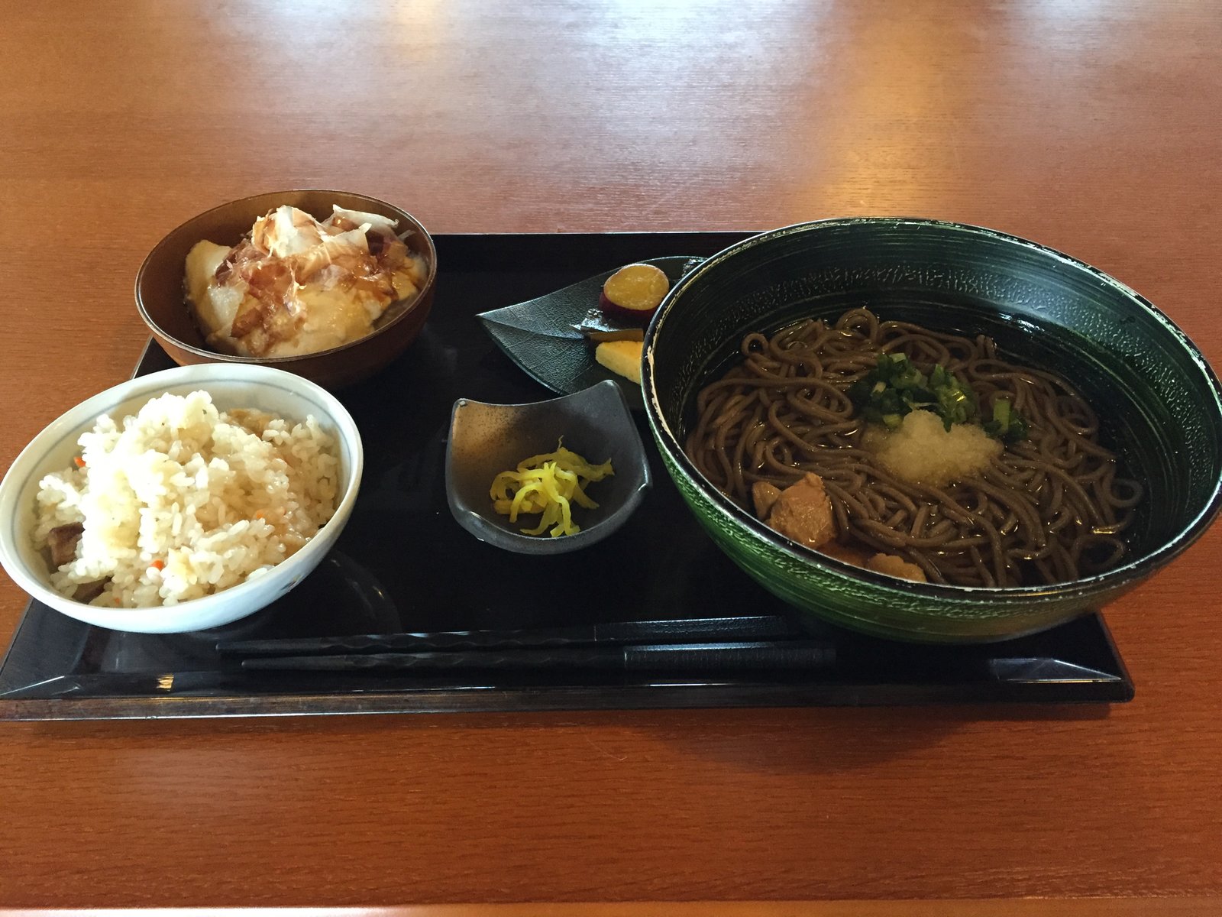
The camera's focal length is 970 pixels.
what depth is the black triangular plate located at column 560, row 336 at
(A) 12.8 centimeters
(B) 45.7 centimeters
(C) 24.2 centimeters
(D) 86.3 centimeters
(B)

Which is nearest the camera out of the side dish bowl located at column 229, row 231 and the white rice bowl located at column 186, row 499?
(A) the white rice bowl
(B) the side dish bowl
(A)

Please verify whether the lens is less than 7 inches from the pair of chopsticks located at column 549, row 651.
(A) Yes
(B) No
(B)

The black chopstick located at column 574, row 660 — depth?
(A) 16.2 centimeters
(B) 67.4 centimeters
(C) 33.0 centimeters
(C)

